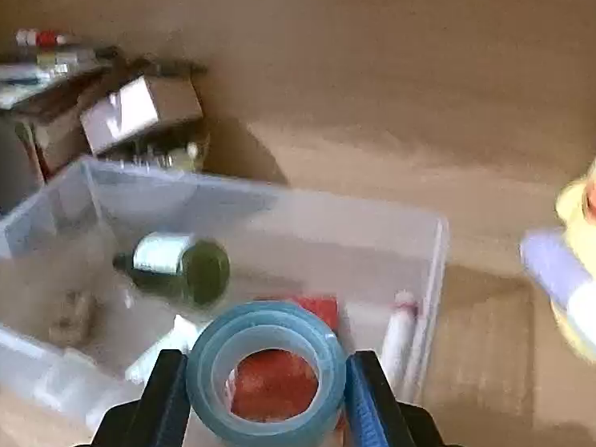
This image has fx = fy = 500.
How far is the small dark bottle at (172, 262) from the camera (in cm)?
30.9
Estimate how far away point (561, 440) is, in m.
0.221
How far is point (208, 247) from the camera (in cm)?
29.5
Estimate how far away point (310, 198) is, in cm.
29.0
